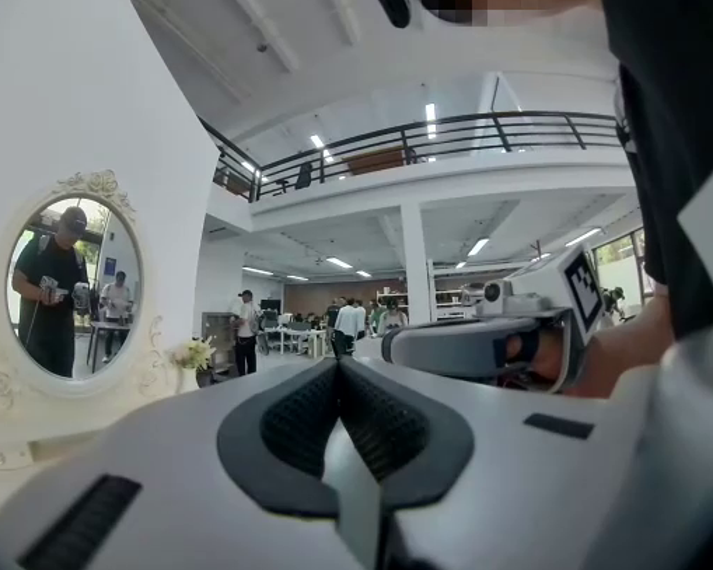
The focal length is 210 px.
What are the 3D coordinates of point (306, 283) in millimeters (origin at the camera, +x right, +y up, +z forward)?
(-1272, 26, 5235)

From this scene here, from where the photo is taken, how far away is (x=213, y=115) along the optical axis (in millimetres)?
3184

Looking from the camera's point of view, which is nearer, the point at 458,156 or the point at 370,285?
the point at 458,156

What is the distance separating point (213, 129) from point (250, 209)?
1378 mm

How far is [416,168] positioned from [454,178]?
18.29 inches

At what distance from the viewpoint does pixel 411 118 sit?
3568mm

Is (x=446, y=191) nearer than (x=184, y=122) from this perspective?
No

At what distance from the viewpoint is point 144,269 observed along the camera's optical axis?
1.799 feet

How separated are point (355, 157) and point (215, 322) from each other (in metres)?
3.726

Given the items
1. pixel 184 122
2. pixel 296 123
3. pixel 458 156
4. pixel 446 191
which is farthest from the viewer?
pixel 296 123

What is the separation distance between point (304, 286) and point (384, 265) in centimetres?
205.9

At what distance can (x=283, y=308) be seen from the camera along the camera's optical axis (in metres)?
5.300

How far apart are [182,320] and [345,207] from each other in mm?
2230

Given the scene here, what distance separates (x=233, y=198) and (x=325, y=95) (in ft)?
7.960

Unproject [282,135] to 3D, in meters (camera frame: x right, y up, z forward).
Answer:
(-1.600, 3.282, 3.781)

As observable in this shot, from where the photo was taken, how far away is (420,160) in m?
2.587

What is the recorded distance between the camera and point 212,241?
334.7 centimetres

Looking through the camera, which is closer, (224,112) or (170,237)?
(170,237)

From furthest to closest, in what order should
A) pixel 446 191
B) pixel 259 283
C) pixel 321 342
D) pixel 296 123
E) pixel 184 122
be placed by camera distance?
pixel 321 342
pixel 259 283
pixel 296 123
pixel 446 191
pixel 184 122

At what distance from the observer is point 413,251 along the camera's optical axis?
222.7 centimetres

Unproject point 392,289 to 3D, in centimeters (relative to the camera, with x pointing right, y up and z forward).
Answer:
(84.4, -10.2, 488.8)

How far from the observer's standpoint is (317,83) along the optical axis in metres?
2.719

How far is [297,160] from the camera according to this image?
122.81 inches
